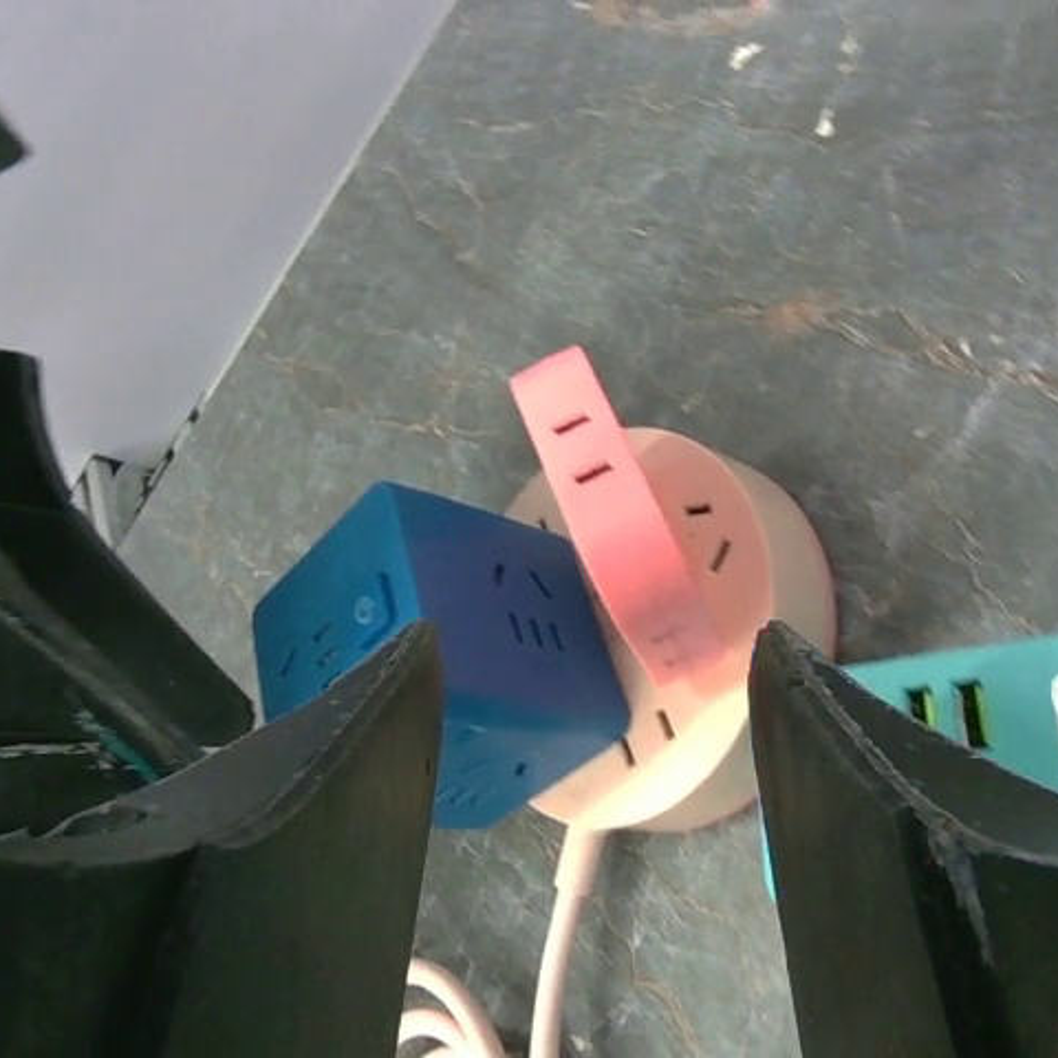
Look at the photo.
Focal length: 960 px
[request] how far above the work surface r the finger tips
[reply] about 95 millimeters
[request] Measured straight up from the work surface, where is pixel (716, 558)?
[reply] about 35 millimeters
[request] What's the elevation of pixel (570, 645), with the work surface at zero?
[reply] about 48 millimeters
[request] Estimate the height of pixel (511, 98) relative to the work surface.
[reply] about 0 millimeters
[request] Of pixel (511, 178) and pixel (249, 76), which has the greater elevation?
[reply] pixel (249, 76)
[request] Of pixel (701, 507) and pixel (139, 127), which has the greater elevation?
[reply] pixel (139, 127)
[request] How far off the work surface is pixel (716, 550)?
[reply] about 35 millimeters
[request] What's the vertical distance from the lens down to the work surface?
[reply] about 206 millimeters
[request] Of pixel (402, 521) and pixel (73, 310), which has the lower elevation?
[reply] pixel (73, 310)
